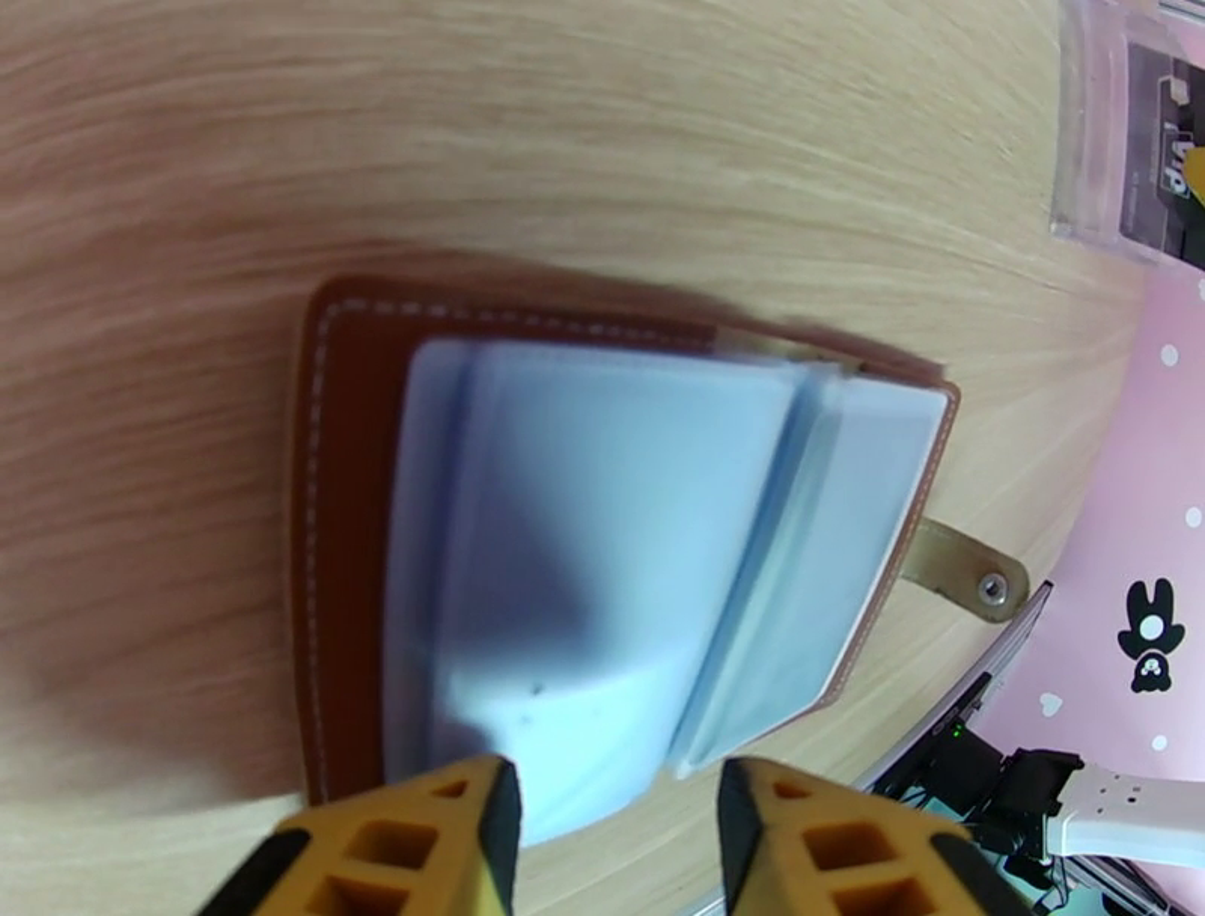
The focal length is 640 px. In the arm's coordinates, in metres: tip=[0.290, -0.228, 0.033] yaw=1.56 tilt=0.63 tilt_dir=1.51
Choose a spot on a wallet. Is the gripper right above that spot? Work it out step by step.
Wallet: at (595, 546)
Where the gripper would land: (574, 729)
Error right in the picture ≈ 0.005 m
Error up in the picture ≈ 0.036 m
Picture right, in the arm's axes = (cos(yaw), sin(yaw)) = (cos(1.56), sin(1.56)) = (0.011, 1.000)
Picture up, in the arm's axes = (-sin(yaw), cos(yaw)) = (-1.000, 0.011)
Move = error right × picture right + error up × picture up = 0.005 × (0.011, 1.000) + 0.036 × (-1.000, 0.011) = (-0.036, 0.005) m
Goal = tip + move = (0.290, -0.228) + (-0.036, 0.005) = (0.254, -0.223) m
Length of the move = √((-0.036)² + 0.005²) = 0.036 m
Lined up (within 0.02 m)? 0.036 ≥ 0.02, so no
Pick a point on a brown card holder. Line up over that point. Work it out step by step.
Brown card holder: at (366, 326)
Where the gripper would land: (574, 729)
Error right in the picture ≈ -0.020 m
Error up in the picture ≈ 0.070 m
Picture right, in the arm's axes = (cos(yaw), sin(yaw)) = (cos(1.56), sin(1.56)) = (0.011, 1.000)
Picture up, in the arm's axes = (-sin(yaw), cos(yaw)) = (-1.000, 0.011)
Move = error right × picture right + error up × picture up = -0.020 × (0.011, 1.000) + 0.070 × (-1.000, 0.011) = (-0.070, -0.019) m
Goal = tip + move = (0.290, -0.228) + (-0.070, -0.019) = (0.220, -0.247) m
Length of the move = √((-0.070)² + (-0.019)²) = 0.073 m
Lined up before moving (within 0.02 m)? 0.073 ≥ 0.02, so no
